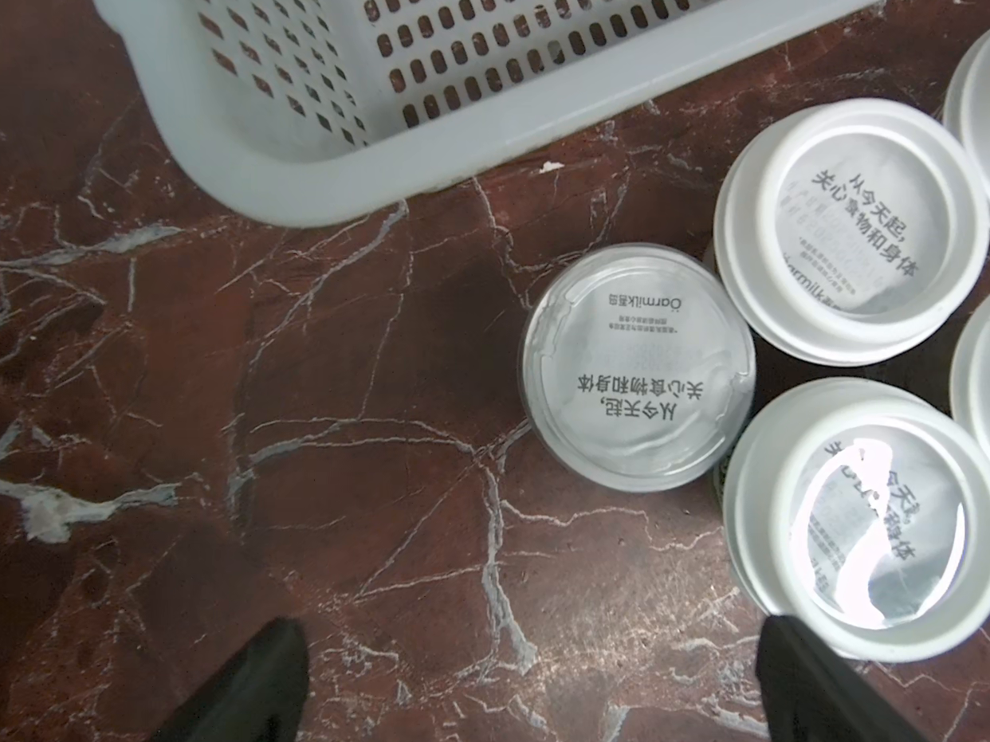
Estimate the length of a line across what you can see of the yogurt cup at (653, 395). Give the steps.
Actual size ≈ 7.2 cm
Edges: (570, 266), (703, 474)
Size in pixels = sqrt((703 - 570)^2 + (474 - 266)^2) = 247 px
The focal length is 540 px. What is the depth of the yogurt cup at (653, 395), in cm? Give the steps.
Depth = focal length * actual size / size in pixels = 540 * 7.2 / 247 = 15.7 cm
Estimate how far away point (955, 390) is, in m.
0.16
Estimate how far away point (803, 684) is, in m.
0.08
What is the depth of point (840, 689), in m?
0.07
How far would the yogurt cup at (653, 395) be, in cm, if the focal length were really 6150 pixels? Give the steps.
Depth = focal length * actual size / size in pixels = 6150 * 7.2 / 247 = 179.3 cm
